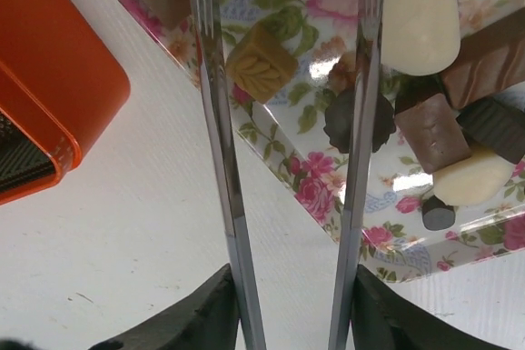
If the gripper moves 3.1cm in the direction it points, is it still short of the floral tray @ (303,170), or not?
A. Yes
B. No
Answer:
A. Yes
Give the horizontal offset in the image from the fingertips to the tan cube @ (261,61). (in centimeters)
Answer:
1.3cm left
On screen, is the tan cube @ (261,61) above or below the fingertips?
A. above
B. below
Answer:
A. above
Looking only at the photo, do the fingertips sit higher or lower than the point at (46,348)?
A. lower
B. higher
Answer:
B. higher
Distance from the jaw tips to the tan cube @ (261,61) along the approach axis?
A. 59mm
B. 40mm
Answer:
A. 59mm
